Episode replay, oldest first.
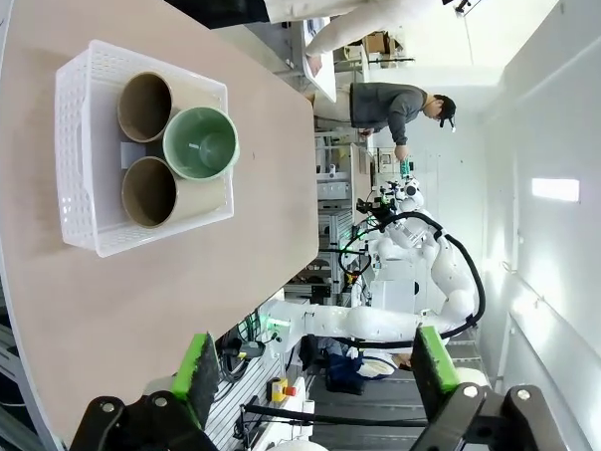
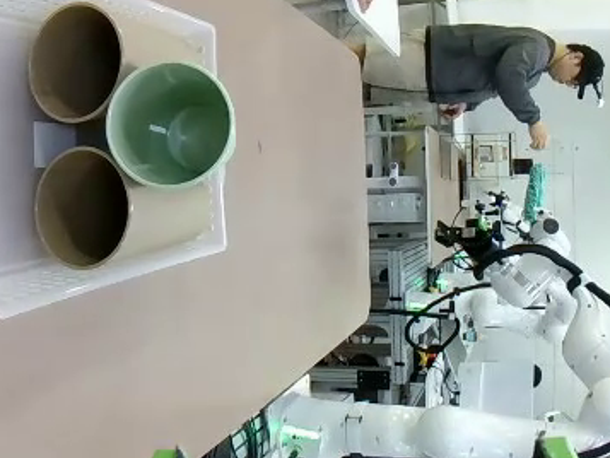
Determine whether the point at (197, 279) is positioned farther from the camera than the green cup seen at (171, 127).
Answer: Yep.
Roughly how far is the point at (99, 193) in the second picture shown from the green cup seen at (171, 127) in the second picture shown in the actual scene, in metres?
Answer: 0.08
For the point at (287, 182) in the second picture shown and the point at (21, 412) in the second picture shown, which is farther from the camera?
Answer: point at (287, 182) in the second picture shown
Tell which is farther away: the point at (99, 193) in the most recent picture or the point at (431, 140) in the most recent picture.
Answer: point at (431, 140) in the most recent picture
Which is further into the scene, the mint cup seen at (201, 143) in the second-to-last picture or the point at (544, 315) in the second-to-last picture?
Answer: point at (544, 315) in the second-to-last picture
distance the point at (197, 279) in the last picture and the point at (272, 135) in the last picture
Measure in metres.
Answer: 0.28
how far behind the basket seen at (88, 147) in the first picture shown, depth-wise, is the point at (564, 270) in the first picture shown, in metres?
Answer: 1.96
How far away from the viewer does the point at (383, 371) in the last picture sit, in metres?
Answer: 2.82
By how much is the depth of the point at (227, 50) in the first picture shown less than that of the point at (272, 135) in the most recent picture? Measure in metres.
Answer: 0.19
